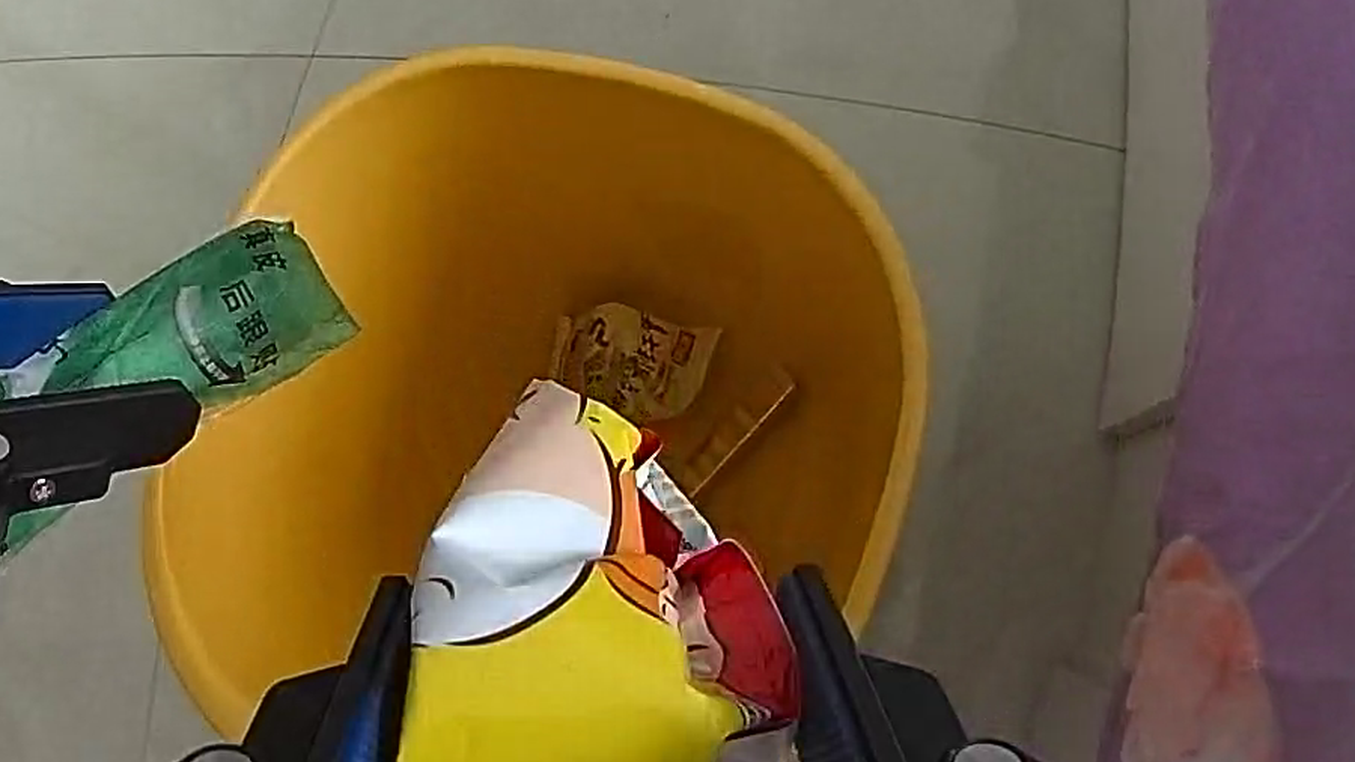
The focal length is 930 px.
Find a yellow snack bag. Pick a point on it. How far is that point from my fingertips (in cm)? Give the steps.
Where the fingertips would meet: pixel (617, 617), depth ≈ 12.9 cm
Yellow snack bag: pixel (556, 752), depth ≈ 8.8 cm
Ahead = object depth - fingertip depth = 8.8 - 12.9 = -4.1 cm
Right of the fingertips ≈ -0.7 cm
Down from the fingertips ≈ 0.3 cm
Straight-line distance = √(ahead² + right² + down²) = √((-4.1)² + (-0.7)² + 0.3²) = 4.2 cm
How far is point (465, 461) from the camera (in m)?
0.446
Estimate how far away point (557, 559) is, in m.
0.106
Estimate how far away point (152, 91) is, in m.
0.810
